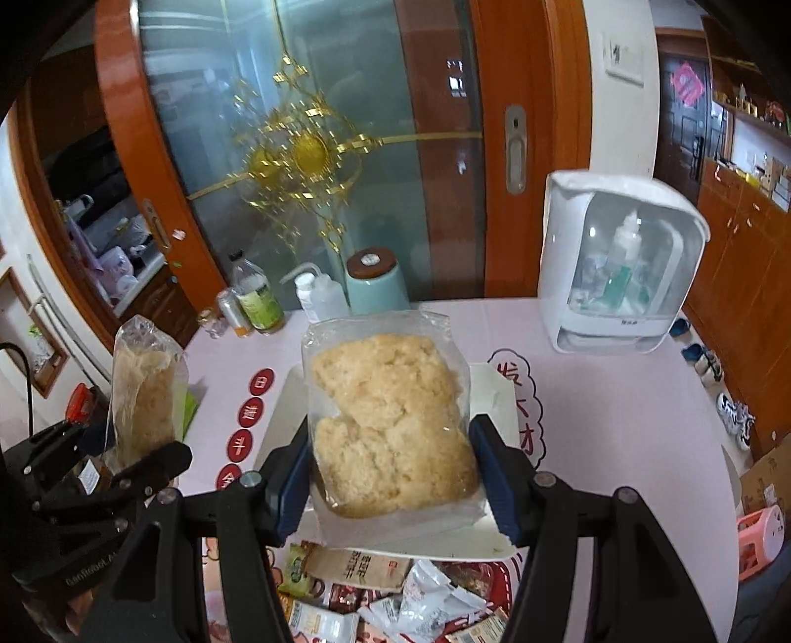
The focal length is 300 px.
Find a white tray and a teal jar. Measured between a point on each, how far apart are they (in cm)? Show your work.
White tray: pixel (495, 391), depth ≈ 40.6 cm
Teal jar: pixel (376, 287), depth ≈ 49.1 cm
Difference across the image ≈ 23.4 cm
Depth difference = 49.1 - 40.6 = 8.5 cm
Total distance = √(difference across the image² + depth difference²) = √(23.4² + 8.5²) = 24.9 cm
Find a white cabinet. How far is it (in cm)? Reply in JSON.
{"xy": [618, 262], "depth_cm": 34.5}
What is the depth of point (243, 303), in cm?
55.0
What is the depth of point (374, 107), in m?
0.380
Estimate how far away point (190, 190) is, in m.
0.470
